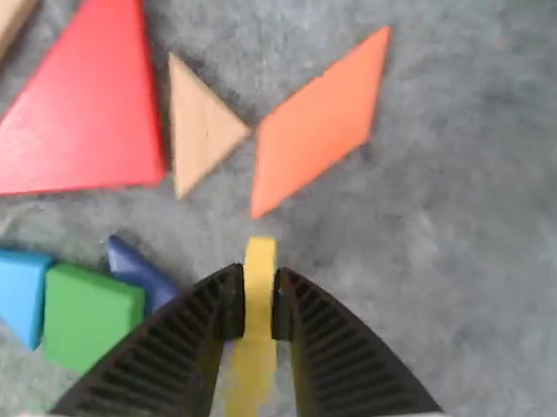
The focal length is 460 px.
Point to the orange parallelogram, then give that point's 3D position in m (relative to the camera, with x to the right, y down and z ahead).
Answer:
(320,120), at (0.014, -0.029, 0.155)

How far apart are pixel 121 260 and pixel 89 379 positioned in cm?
8.1

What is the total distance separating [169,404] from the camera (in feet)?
0.270

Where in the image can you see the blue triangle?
(2, 280)

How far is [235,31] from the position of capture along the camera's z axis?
0.484 feet

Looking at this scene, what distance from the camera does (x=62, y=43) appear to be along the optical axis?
0.448ft

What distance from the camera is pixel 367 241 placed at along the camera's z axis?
0.174 metres

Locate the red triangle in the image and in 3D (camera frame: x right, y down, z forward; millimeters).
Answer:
(78, 127), at (-62, -25, 144)

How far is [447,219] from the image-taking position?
6.84 inches

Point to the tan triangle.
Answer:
(197, 120)

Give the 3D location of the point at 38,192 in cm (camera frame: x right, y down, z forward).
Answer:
(-7.8, -0.5, 15.1)

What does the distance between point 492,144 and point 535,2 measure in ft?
0.155

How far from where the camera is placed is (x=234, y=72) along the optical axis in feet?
0.497

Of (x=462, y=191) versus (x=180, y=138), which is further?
(x=462, y=191)

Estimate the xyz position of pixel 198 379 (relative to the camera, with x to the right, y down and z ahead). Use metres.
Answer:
(-0.016, 0.033, 0.091)

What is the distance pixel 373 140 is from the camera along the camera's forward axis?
0.533ft

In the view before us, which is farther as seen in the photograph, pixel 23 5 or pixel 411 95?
pixel 411 95

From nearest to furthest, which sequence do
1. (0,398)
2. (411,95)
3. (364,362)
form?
1. (364,362)
2. (411,95)
3. (0,398)

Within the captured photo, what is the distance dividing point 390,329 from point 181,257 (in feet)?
0.286

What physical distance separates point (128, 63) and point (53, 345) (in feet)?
0.339

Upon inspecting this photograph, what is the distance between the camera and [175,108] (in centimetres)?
14.7
